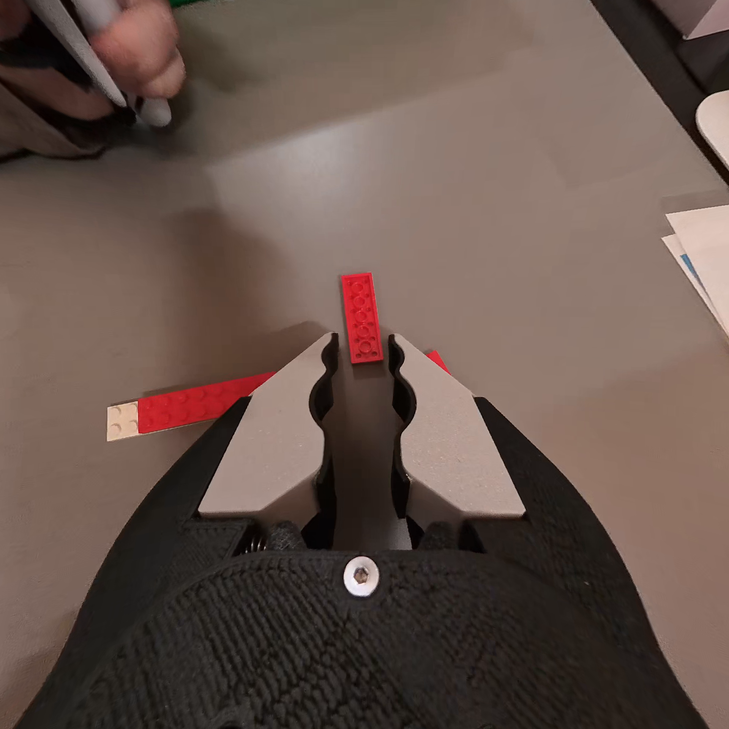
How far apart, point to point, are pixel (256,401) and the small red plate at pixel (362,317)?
approx 3.1 in
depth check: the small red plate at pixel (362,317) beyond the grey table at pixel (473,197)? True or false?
False.
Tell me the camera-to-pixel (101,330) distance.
I'd estimate 6.2 in.
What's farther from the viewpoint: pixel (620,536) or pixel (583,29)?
Pixel (583,29).
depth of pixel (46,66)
That's 4.2 in.
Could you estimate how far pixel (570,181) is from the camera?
7.2 in, roughly.
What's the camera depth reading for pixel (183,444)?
5.6 in or so.
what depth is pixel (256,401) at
It's 3.7 in away.
